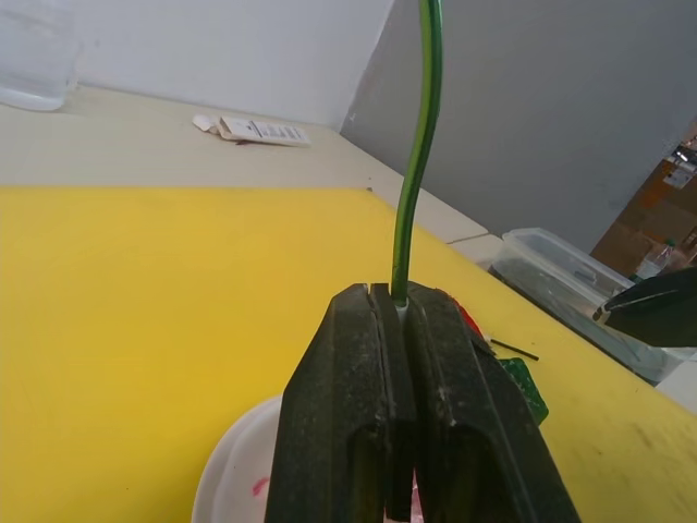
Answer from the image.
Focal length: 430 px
how far away is the surface at (x=239, y=449) from the surface at (x=258, y=157)
Reply in plain English.
Answer:
A straight line from the surface at (x=258, y=157) to the surface at (x=239, y=449) would be 42.6 centimeters long.
How do the surface at (x=619, y=194) and the surface at (x=167, y=100) compare, which is closer to the camera? Reply in plain English.
Answer:
Of the surface at (x=619, y=194) and the surface at (x=167, y=100), the one in front from the camera's view is the surface at (x=167, y=100).
The surface at (x=239, y=449) is it farther from camera than the surface at (x=258, y=157)? Yes or no?
Answer:
no
At what distance from the camera does the surface at (x=267, y=128) appear? Reply in plain English.
Answer:
By my estimate, the surface at (x=267, y=128) is 58.6 centimeters from the camera.
Depth reading at the surface at (x=98, y=92)? Reply in plain English.
Answer:
In this image, the depth of the surface at (x=98, y=92) is roughly 49.1 centimeters.
Check whether the distance from the camera to the surface at (x=635, y=501) is below 37 centimeters. Yes or no?
Answer:
yes
